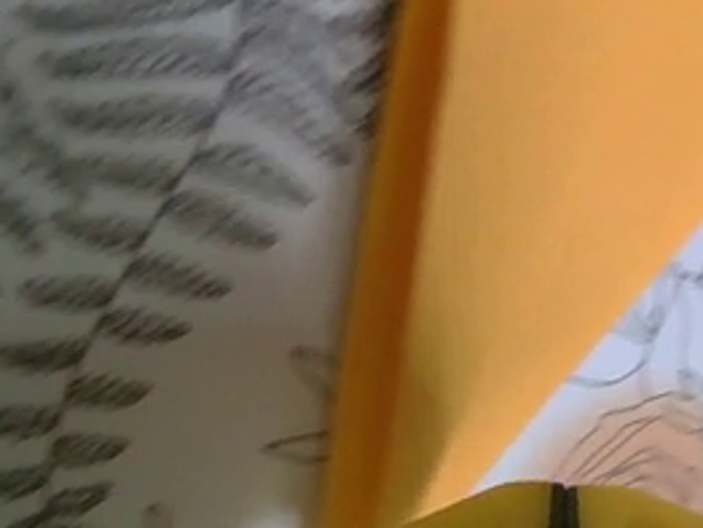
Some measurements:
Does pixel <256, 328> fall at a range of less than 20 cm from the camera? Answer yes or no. Yes
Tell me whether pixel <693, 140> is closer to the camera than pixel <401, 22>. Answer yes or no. No
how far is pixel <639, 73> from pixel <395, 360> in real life Close to 4.0 cm.
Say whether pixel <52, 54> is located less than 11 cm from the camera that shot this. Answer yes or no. Yes
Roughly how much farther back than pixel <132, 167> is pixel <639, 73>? Pixel <639, 73> is 2.3 cm farther back.
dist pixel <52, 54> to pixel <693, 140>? 7.2 cm
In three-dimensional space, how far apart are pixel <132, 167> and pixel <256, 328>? The distance is about 1.9 cm.
